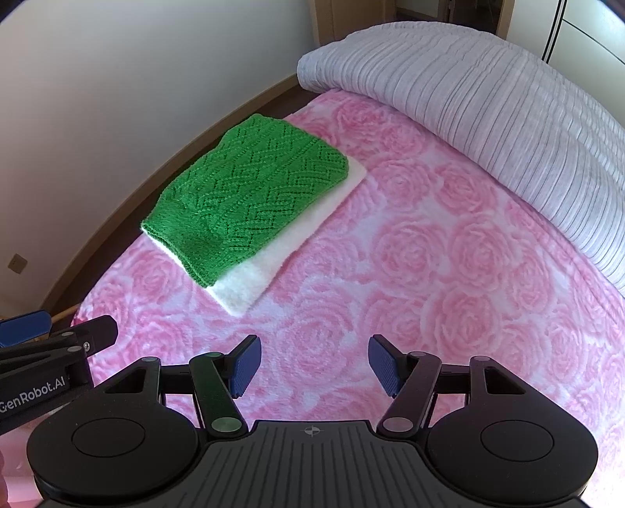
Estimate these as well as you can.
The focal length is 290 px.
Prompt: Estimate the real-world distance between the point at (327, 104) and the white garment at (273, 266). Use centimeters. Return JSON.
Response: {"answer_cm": 41.9}

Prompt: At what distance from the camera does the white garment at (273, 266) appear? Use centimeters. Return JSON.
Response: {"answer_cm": 41.8}

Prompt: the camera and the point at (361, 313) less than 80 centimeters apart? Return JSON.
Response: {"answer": true}

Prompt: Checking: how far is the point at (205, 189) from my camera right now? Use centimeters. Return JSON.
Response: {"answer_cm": 39.4}

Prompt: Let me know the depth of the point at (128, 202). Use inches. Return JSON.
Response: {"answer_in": 46.1}

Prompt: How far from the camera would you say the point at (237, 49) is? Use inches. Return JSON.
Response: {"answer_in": 42.2}

